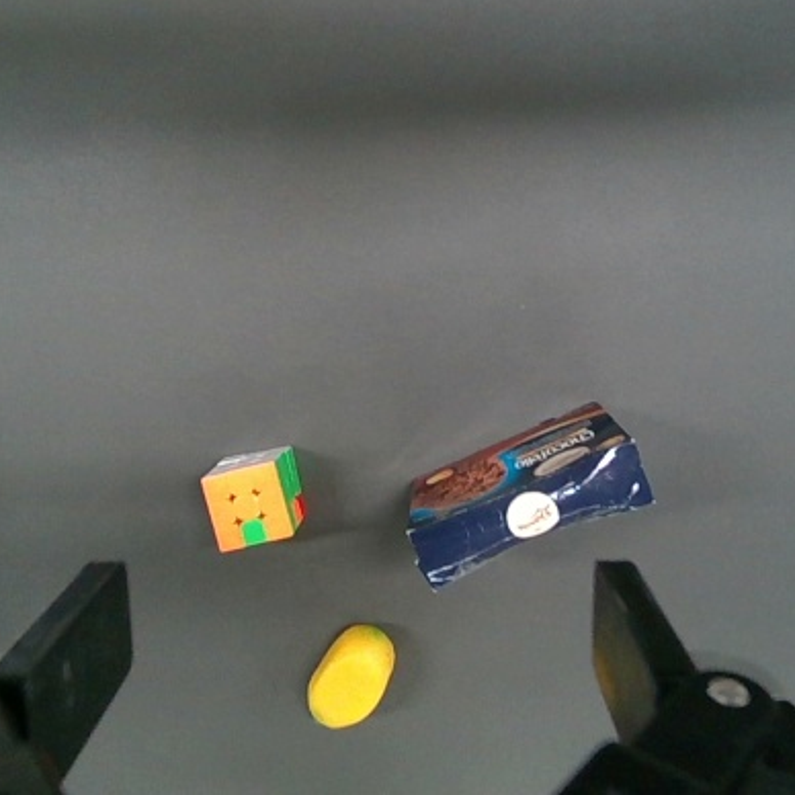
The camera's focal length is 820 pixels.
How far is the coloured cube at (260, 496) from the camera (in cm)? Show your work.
Real size ≈ 6.4 cm
Endpoints: (210, 508), (300, 487)
Size in pixels = sqrt((300 - 210)^2 + (508 - 487)^2) = 92 px
Depth = focal length * real size / size in pixels = 820 * 6.4 / 92 = 57.0 cm
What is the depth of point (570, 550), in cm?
62.6
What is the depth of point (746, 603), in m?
0.623
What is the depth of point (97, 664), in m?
0.125
